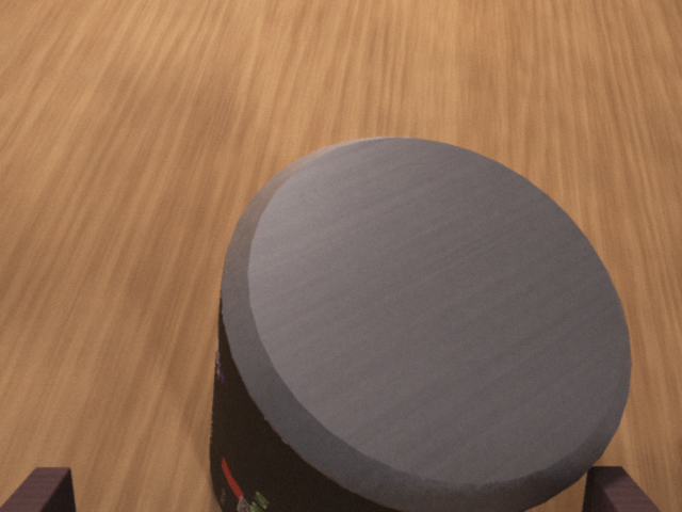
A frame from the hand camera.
Checking: how far is the spot at pixel (305, 504) from my camera right now?
A. 0.10 m
B. 0.05 m
C. 0.03 m
D. 0.07 m
A.

How far into the scene is the can located at (410, 338), counting from the camera?
A. 0.18 m
B. 0.10 m
C. 0.05 m
D. 0.03 m
B.

So how far away from us is the spot at pixel (259, 450) in this picture?
A. 0.10 m
B. 0.06 m
C. 0.35 m
D. 0.19 m
A.

